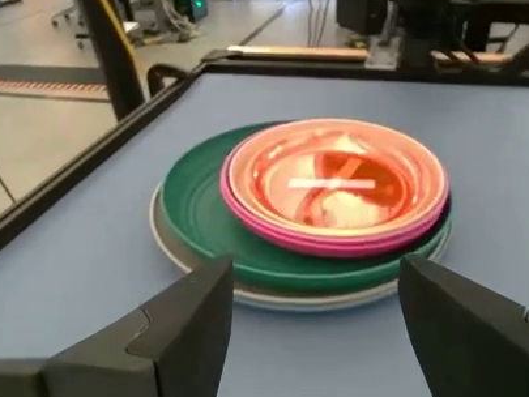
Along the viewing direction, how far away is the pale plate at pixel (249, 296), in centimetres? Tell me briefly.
Somewhere near 29.7cm.
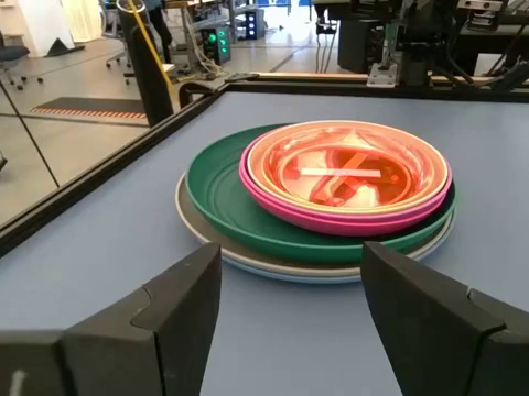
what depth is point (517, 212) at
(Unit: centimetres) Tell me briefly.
34.7cm from the camera.
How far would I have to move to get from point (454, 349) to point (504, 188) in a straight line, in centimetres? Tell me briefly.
39.4cm or so.
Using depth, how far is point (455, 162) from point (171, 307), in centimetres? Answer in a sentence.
The distance is about 45.9cm.
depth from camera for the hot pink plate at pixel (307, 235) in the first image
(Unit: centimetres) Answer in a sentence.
The camera is 31.3cm from the hot pink plate at pixel (307, 235) in the first image.
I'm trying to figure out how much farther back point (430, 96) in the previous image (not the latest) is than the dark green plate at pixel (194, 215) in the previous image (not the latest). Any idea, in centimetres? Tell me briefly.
25.2cm.
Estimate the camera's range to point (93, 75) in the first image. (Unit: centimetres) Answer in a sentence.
The depth is 370.5cm.
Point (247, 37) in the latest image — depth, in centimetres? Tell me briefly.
Approximately 566.7cm.
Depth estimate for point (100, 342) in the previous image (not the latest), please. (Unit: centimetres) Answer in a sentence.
It's 6.3cm away.
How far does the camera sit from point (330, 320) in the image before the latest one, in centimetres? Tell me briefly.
Looks like 30.4cm.
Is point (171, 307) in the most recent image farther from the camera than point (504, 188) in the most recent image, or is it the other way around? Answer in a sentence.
Point (504, 188) in the most recent image sits farther back.
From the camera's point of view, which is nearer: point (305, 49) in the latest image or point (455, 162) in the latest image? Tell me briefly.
Point (455, 162) in the latest image.
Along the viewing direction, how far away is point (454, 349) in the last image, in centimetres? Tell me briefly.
Somewhere near 6.4cm.
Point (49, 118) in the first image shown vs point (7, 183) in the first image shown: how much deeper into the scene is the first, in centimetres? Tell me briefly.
Approximately 68.1cm.
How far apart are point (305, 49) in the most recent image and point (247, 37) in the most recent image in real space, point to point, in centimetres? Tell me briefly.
Roughly 123.6cm.
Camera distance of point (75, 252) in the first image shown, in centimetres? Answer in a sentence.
The depth is 38.7cm.
